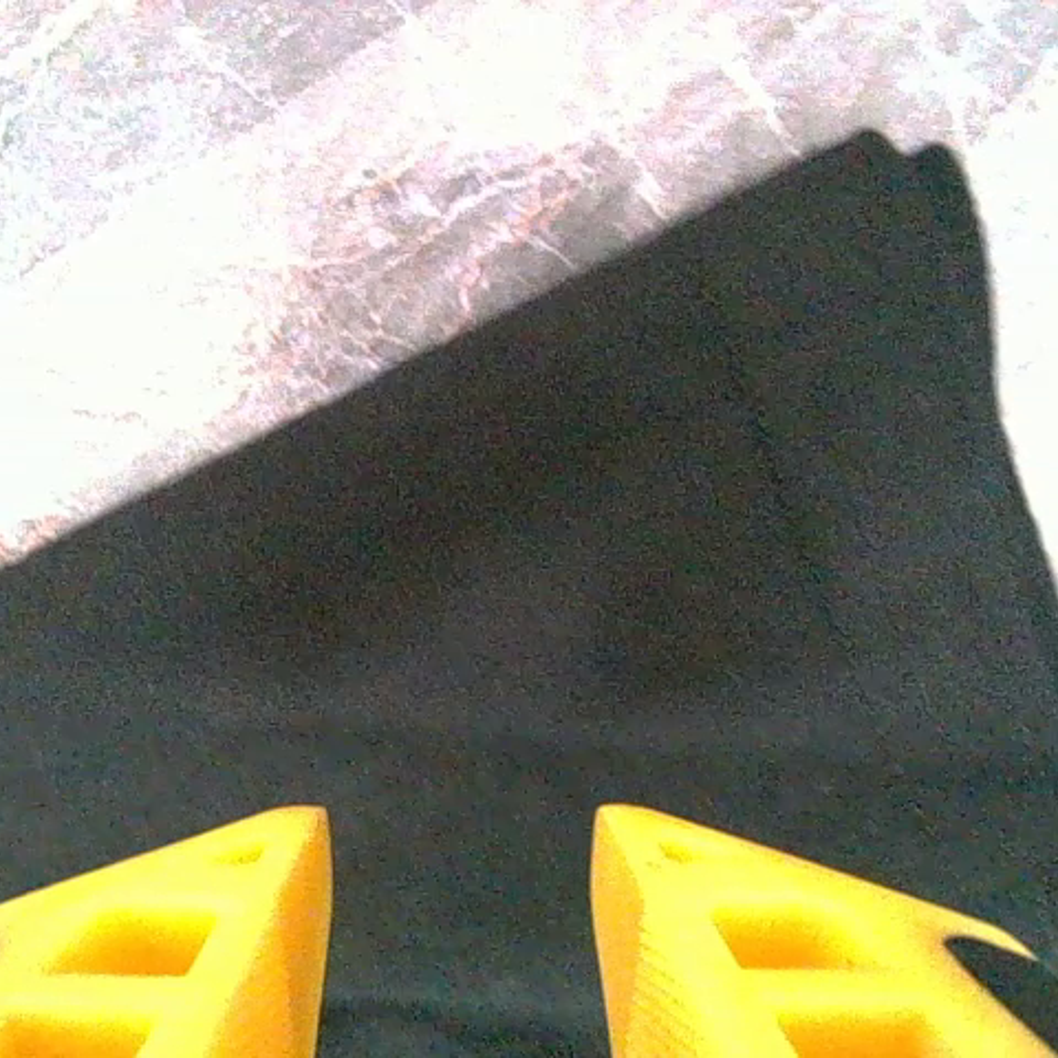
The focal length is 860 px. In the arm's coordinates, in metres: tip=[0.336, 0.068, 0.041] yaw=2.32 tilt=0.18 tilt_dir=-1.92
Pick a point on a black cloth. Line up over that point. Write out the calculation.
Black cloth: pixel (677, 541)
Going straight down, the gripper lands at: (477, 717)
Offset right in the image ≈ 0.026 m
Offset up in the image ≈ 0.026 m
Image right, in the arm's axes = (cos(yaw), sin(yaw)) = (cos(2.32), sin(2.32)) = (-0.681, 0.732)
Image up, in the arm's axes = (-sin(yaw), cos(yaw)) = (-0.732, -0.681)
Move = offset right × image right + offset up × image up = 0.026 × (-0.681, 0.732) + 0.026 × (-0.732, -0.681) = (-0.037, 0.001) m
Goal = tip + move = (0.336, 0.068) + (-0.037, 0.001) = (0.299, 0.069) m
Length of the move = √((-0.037)² + 0.001²) = 0.037 m
Lined up to begin with (within 0.02 m)? 0.037 ≥ 0.02, so no
